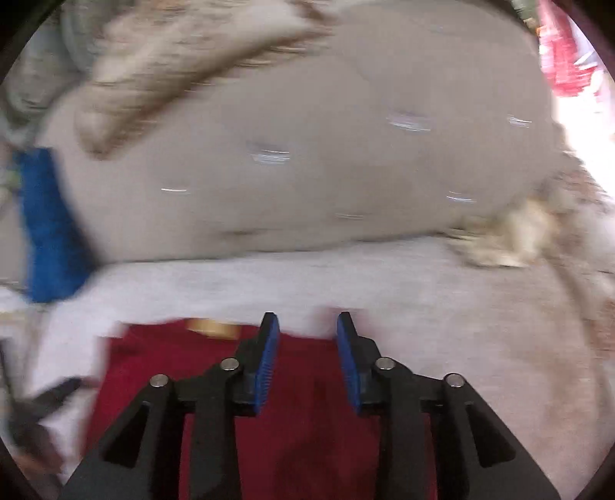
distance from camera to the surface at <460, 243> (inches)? 10.4 inches
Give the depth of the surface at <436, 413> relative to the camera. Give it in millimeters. 60 millimeters
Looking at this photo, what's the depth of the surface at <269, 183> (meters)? 0.281 meters
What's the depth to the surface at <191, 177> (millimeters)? 301 millimeters
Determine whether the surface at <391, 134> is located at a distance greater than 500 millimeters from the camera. no
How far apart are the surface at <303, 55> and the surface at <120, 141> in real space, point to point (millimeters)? 346 millimeters
